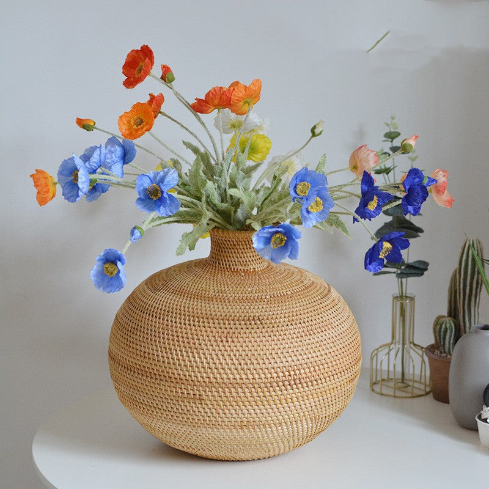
Prompt: What's the z-distance of the green stem located at (190, 109) from the camera?
Response: 1.57 m.

Prompt: Estimate how far from the lens the flower arrangement located at (232, 176) is.
Response: 1.58 m.

Prompt: In terms of depth, which comes first from the camera: the gold wire stand or the cactus plant located at (465, 288)?
Response: The cactus plant.

